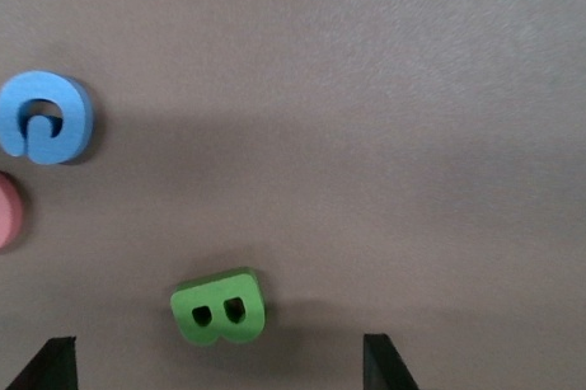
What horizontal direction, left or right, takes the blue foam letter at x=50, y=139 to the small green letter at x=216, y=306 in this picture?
right
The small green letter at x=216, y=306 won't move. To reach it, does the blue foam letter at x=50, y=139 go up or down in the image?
down
